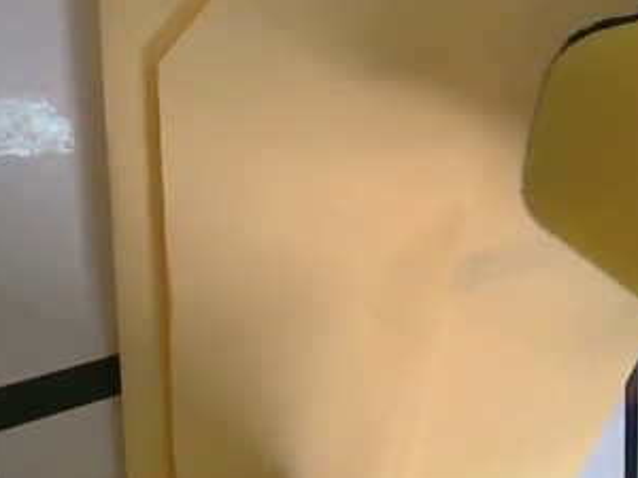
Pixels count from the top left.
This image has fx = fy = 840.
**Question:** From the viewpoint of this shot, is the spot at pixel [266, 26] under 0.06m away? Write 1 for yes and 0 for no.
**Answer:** 0

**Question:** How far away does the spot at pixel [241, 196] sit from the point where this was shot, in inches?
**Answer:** The depth is 3.4in.

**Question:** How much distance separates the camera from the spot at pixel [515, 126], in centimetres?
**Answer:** The depth is 10.9cm.

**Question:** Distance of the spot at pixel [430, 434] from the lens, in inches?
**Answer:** That's 4.2in.

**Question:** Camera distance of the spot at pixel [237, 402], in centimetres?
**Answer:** It's about 8.8cm away.

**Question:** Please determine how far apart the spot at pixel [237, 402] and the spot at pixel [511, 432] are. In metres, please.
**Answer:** I'd say 0.047m.

